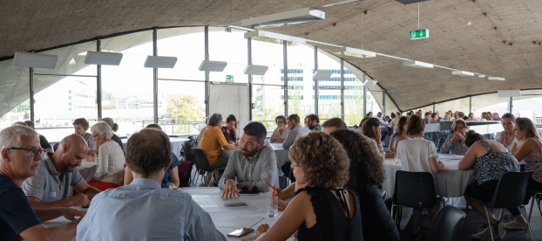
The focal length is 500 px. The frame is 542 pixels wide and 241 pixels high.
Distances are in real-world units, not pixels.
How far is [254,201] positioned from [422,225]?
311cm

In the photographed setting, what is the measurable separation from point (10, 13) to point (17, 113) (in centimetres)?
403

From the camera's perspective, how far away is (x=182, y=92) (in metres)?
15.4

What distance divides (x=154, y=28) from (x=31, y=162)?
12619 millimetres

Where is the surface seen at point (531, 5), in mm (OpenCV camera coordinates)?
(7708, -3384, 14995)

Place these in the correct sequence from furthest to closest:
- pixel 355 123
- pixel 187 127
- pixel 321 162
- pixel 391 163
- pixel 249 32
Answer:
1. pixel 355 123
2. pixel 187 127
3. pixel 249 32
4. pixel 391 163
5. pixel 321 162

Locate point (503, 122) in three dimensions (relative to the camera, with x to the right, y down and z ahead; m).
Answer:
(3.33, 0.03, 7.25)

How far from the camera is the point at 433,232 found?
9.52 ft

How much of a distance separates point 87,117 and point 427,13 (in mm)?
10674

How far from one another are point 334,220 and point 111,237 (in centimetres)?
97

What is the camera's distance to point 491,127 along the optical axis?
1370 centimetres

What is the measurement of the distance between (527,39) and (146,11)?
1407cm

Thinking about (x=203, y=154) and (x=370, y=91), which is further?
(x=370, y=91)

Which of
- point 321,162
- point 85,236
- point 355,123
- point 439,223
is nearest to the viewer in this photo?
point 85,236

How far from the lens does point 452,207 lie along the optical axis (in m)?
2.82

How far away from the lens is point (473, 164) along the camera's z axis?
208 inches

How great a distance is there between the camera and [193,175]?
998 centimetres

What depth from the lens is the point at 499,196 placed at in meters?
4.86

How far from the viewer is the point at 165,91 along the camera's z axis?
49.6 feet

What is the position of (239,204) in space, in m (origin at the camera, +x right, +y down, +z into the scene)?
(-0.21, 0.56, 3.33)

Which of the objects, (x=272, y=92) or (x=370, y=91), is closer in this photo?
(x=272, y=92)

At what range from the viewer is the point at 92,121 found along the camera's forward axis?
13.8 metres

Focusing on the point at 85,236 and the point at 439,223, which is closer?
the point at 85,236
